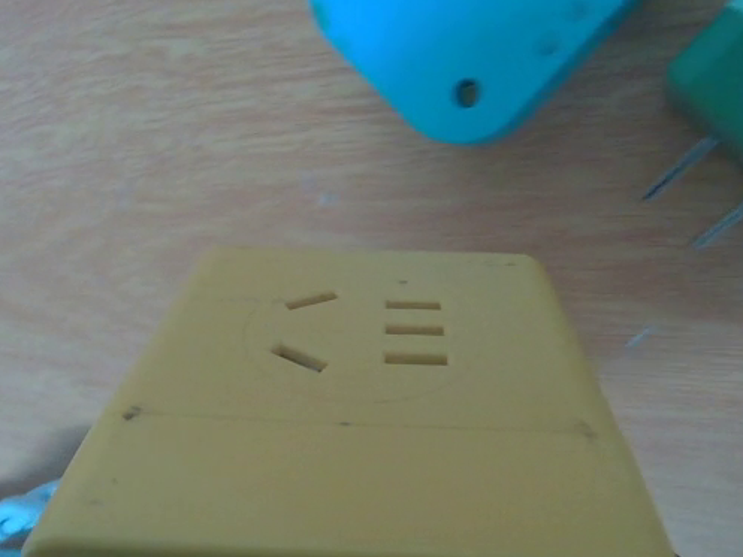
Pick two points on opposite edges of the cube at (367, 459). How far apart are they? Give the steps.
True size ≈ 5.6 cm
Endpoints: (74, 459), (634, 459)
Size in the image = 634 − 74 = 560 px
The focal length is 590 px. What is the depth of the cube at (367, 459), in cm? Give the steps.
Distance from the camera = focal length × true size / size in the image = 590 × 5.6 / 560 = 5.9 cm
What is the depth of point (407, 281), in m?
0.088
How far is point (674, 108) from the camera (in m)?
0.117
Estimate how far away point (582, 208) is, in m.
0.129
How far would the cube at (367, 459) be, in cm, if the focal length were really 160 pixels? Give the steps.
Distance from the camera = focal length × true size / size in the image = 160 × 5.6 / 560 = 1.6 cm
